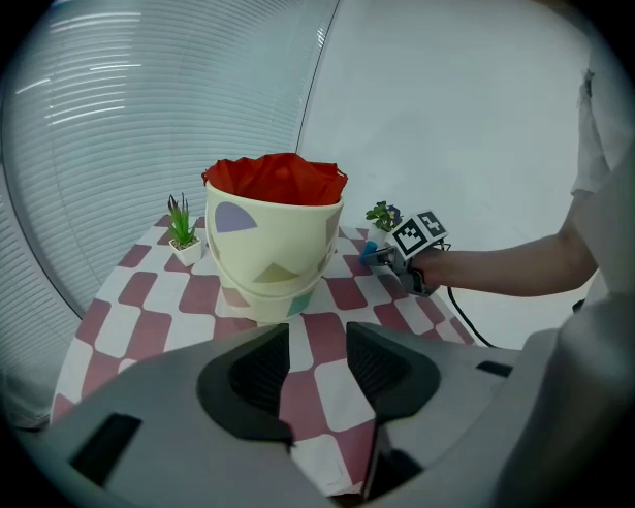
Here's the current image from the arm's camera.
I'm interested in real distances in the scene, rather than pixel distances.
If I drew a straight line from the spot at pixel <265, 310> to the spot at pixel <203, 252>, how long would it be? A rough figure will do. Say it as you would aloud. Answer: twenty-three centimetres
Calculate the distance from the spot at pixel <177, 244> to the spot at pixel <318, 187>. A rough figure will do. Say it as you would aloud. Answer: twenty-nine centimetres
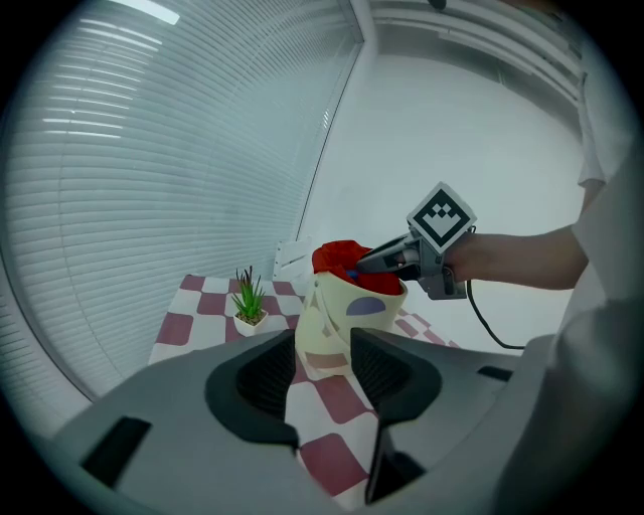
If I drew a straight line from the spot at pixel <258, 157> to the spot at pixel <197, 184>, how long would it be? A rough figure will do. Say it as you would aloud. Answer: twenty-four centimetres
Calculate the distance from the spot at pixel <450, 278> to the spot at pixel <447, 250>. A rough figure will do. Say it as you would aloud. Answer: five centimetres
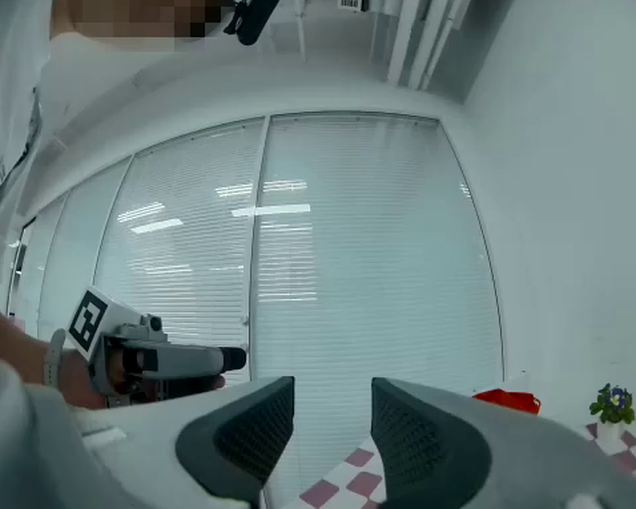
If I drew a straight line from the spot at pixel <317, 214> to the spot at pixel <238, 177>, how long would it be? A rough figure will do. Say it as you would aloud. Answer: forty-seven centimetres
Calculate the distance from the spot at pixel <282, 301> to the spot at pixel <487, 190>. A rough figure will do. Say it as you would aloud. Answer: one hundred nineteen centimetres
